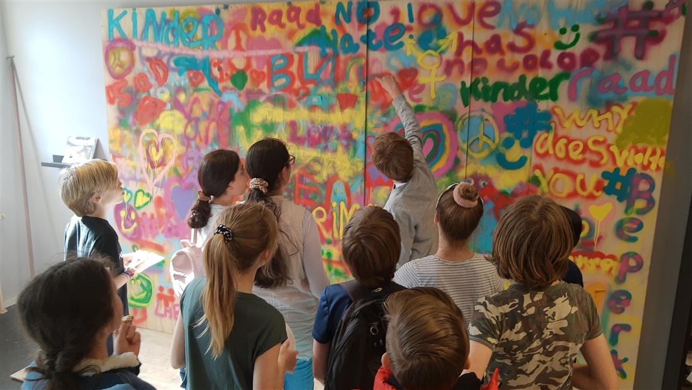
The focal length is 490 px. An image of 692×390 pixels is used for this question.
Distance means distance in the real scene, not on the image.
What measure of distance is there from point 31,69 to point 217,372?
311cm

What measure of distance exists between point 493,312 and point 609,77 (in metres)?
1.45

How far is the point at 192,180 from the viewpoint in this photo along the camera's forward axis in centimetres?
305

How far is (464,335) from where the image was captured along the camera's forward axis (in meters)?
1.01

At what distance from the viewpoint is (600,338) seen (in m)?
1.31

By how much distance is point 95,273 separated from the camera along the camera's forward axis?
3.91 ft

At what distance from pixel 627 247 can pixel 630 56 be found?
0.86 meters

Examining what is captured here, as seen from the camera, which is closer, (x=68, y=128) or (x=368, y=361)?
(x=368, y=361)

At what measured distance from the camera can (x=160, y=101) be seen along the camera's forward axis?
119 inches

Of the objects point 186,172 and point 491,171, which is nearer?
point 491,171

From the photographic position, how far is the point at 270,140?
5.99 ft

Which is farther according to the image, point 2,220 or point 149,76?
point 2,220

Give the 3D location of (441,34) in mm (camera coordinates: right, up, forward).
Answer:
(463, 775, 2348)

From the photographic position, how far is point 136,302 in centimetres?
337

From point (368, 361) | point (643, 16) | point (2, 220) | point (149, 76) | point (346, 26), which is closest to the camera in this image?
point (368, 361)

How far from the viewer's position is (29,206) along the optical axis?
368 cm

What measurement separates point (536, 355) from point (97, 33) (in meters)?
3.17

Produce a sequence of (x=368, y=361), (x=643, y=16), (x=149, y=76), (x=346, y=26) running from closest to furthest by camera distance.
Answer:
(x=368, y=361), (x=643, y=16), (x=346, y=26), (x=149, y=76)

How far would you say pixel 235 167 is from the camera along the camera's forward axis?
1.93 m

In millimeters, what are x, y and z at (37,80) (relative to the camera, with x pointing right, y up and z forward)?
(-2164, 803, 3410)

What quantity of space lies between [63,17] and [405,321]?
3275 millimetres

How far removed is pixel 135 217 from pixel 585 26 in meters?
2.84

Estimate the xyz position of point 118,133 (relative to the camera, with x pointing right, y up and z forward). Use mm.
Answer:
(-1484, 402, 3172)
